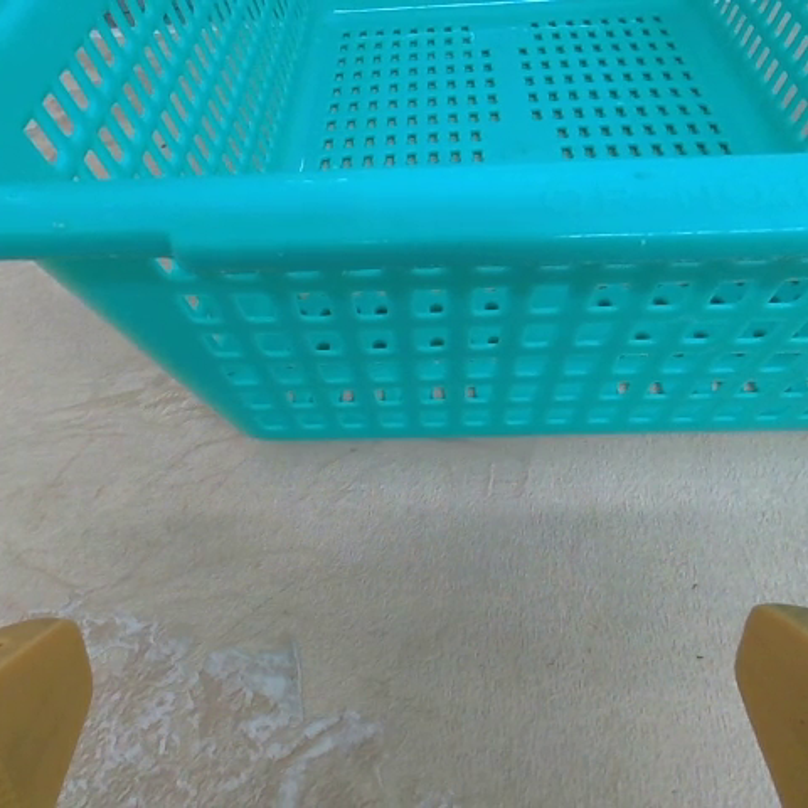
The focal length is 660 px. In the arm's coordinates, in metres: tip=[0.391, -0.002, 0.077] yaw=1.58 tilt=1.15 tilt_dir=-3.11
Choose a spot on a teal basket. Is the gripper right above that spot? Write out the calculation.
Teal basket: pixel (413, 217)
Going straight down, the gripper lands at: (420, 741)
Error right in the image ≈ 0.003 m
Error up in the image ≈ 0.037 m
Image right, in the arm's axes = (cos(yaw), sin(yaw)) = (cos(1.58), sin(1.58)) = (-0.009, 1.000)
Image up, in the arm's axes = (-sin(yaw), cos(yaw)) = (-1.000, -0.009)
Move = error right × image right + error up × image up = 0.003 × (-0.009, 1.000) + 0.037 × (-1.000, -0.009) = (-0.037, 0.003) m
Goal = tip + move = (0.391, -0.002) + (-0.037, 0.003) = (0.354, 0.001) m
Length of the move = √((-0.037)² + 0.003²) = 0.037 m
Lined up (within 0.02 m)? 0.037 ≥ 0.02, so no
